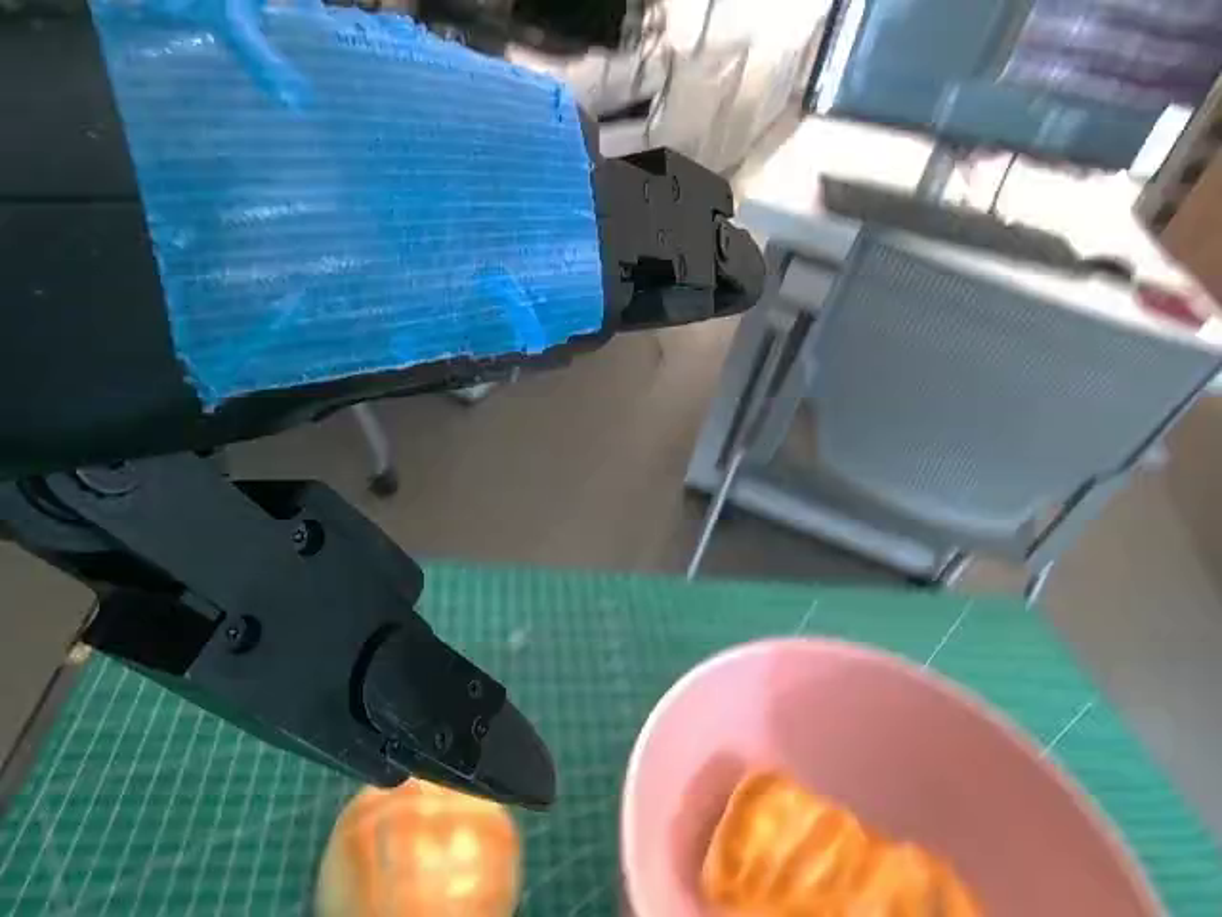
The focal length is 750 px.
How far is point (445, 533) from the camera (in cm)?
125.9
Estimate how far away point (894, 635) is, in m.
0.473
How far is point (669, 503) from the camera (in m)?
1.446
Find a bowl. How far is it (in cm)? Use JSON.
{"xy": [842, 707], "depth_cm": 33.5}
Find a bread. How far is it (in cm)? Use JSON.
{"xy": [823, 860], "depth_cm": 28.0}
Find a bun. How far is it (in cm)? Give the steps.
Position in the image: (422, 853)
Endpoints: (327, 847), (520, 847)
Size in pixels = 520 - 327 = 193 px
True size ~ 7.0 cm
Depth = focal length * true size / size in pixels = 750 * 7.0 / 193 = 27.2 cm
